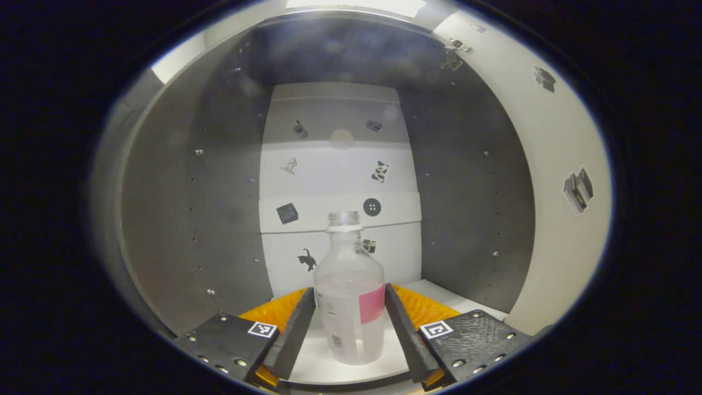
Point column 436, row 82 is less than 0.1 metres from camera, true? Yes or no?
no
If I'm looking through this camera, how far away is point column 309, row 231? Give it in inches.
Maybe 14.2 inches.
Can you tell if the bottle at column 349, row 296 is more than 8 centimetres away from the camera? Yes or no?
yes
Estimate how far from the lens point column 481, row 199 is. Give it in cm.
About 21.9 centimetres from the camera.
